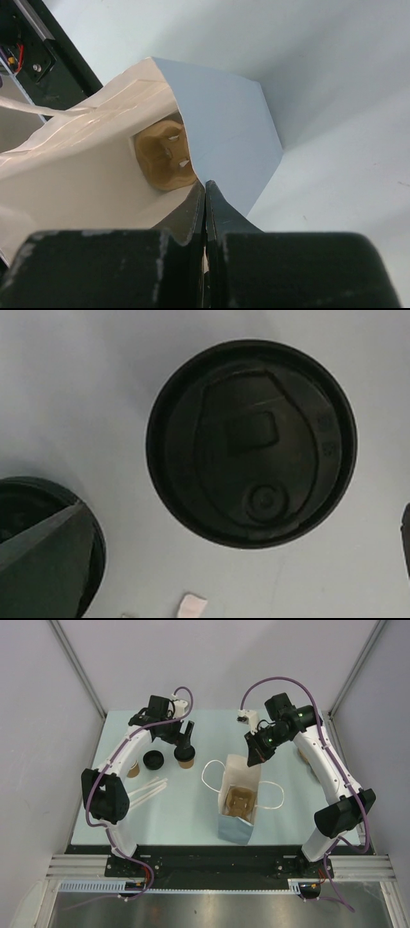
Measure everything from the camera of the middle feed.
The takeout coffee at pixel (250,444) lies at a distance from the spot at pixel (212,338) of about 11.4 cm.
Between the takeout coffee at pixel (250,444) and the spot at pixel (212,338), the nearer to the camera turns out to be the takeout coffee at pixel (250,444).
As for the spot at pixel (40,563) and the spot at pixel (328,607), the farther away is the spot at pixel (328,607).
The spot at pixel (123,310) lies at roughly 30.1 cm from the camera.
The real-world distance between the spot at pixel (274,562) and the spot at pixel (149,486) is approximately 8.8 cm.
The segment joining the spot at pixel (123,310) and the spot at pixel (205,470) has a length of 13.4 cm.
Measured from the camera, the spot at pixel (205,470) is 21.1 cm away.
The z-distance from the camera to the spot at pixel (149,486) is 31.8 cm.
